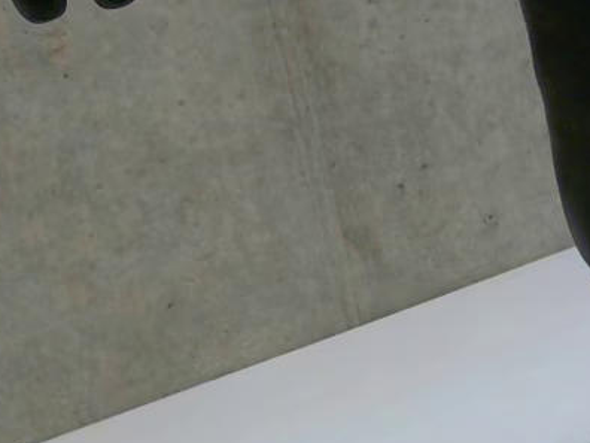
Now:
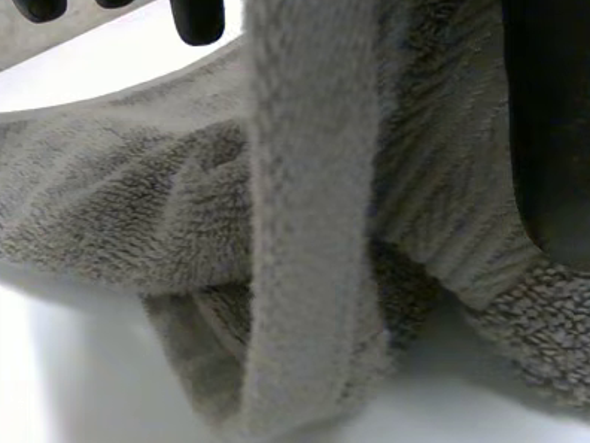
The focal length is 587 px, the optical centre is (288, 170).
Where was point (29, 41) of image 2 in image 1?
[206, 366]
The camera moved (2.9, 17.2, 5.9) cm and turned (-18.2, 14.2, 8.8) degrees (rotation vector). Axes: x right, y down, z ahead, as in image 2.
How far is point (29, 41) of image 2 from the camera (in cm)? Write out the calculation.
Same point in image 1: (206, 366)
Lens distortion: small
Without the rotation = (206, 366) rotated by (18.2, -14.2, -8.8) degrees = (76, 200)
Parallax in y = 200 - 41 = 159 px
Pixels from centre = 200 - 170 = 30 px
Depth = (focal length * move down - pixels from centre * move ahead) / parallax = (587 * 17.2 - 30 * 5.9) / 159 = (10096.4 - 177) / 159 = 9919.4 / 159 = 62.4 cm
